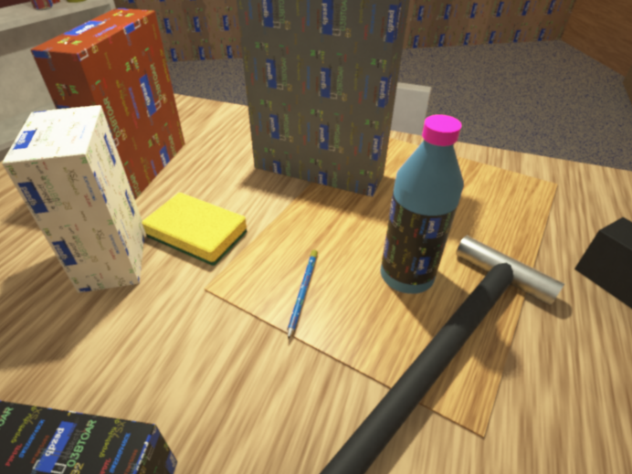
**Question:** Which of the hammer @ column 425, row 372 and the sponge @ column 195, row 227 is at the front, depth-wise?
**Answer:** The hammer.

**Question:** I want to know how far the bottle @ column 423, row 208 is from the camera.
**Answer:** 383 mm.

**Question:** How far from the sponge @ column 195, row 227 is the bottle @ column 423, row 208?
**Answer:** 273 mm.

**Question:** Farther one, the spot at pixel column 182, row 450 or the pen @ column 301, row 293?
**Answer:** The pen @ column 301, row 293.

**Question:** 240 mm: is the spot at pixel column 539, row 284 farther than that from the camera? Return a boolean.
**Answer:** True

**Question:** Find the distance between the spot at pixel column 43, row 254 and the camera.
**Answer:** 504 mm.

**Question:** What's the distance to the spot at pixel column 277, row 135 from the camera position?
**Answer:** 586 mm.

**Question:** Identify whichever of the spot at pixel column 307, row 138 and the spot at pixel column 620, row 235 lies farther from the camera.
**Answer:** The spot at pixel column 307, row 138.

